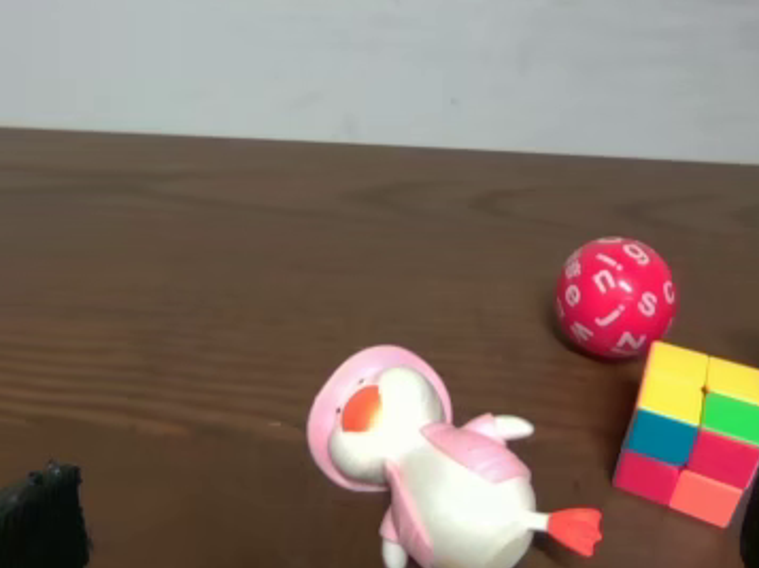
1. For moving the red toy to the colour cube at (689,458), state the direction in the image: up or down.
A: down B: up
A
2. Is the red toy skinnier than 20 mm?
A: Yes B: No
B
